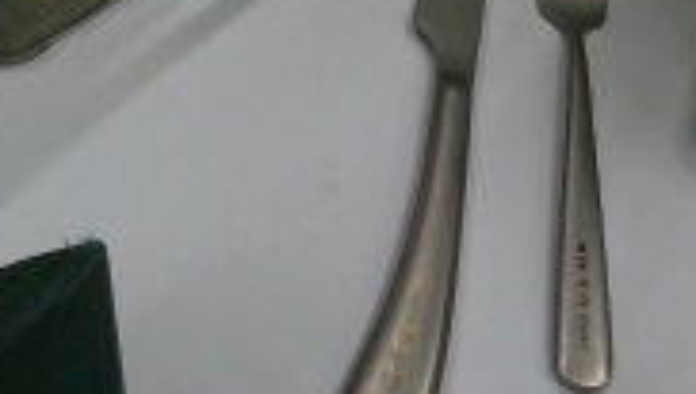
> Out of the spot at pixel [55, 151] and the spot at pixel [644, 63], which is closer in?
The spot at pixel [55, 151]
> Work out how much farther the spot at pixel [476, 40] lies from the camera than the spot at pixel [380, 200] does.
0.040 meters
> Can you tell me which is farther away, the spot at pixel [342, 5] or the spot at pixel [388, 177]?
The spot at pixel [342, 5]
> What's the depth to the spot at pixel [269, 131]?
0.222 meters
> Let me check the distance from the spot at pixel [55, 151] to the spot at pixel [269, 131].
0.052 meters
